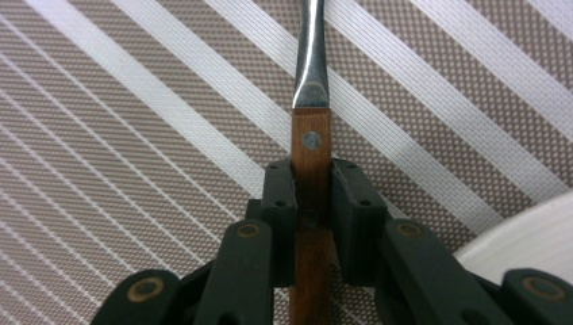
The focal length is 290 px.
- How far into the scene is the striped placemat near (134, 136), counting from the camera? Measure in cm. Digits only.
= 12.4
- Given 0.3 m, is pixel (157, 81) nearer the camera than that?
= yes
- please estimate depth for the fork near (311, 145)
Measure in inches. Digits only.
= 3.7
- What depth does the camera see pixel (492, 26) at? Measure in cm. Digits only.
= 10.2
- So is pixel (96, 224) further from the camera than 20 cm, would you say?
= no
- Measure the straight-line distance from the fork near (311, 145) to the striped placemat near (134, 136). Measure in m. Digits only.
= 0.079
